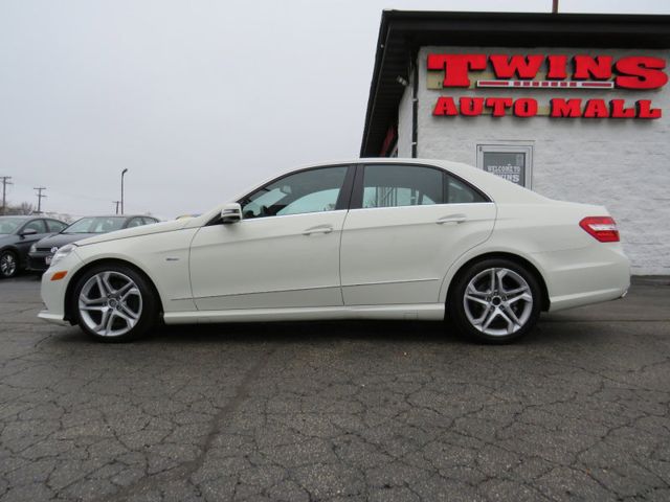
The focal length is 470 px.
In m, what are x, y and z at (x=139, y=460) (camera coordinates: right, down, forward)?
(-0.85, 0.91, 2.02)

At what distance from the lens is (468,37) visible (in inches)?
329

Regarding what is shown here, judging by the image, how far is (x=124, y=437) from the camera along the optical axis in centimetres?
222

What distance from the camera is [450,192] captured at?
3904 mm

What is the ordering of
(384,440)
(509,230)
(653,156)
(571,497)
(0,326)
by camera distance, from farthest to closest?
(653,156), (0,326), (509,230), (384,440), (571,497)

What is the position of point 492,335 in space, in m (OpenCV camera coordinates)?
(1.26, 0.67, 3.71)

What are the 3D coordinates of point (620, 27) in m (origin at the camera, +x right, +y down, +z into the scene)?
(4.94, -3.87, 8.05)

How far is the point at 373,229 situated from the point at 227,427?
1952 millimetres

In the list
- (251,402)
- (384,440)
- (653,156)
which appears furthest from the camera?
(653,156)

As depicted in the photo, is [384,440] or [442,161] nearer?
[384,440]

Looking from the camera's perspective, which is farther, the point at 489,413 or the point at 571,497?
the point at 489,413

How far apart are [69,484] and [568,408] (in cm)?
241

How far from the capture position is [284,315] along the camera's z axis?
12.3 feet

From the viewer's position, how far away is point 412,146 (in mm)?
9234

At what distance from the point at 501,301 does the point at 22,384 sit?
11.3ft

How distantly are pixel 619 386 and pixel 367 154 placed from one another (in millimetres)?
18579

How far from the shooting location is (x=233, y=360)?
3.41 meters

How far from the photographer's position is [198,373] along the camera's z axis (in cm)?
312

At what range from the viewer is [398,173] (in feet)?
13.2

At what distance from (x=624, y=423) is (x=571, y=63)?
8080 mm

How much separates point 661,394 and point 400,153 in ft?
30.9

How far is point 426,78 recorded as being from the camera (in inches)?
340

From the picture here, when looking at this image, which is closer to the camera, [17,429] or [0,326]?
[17,429]
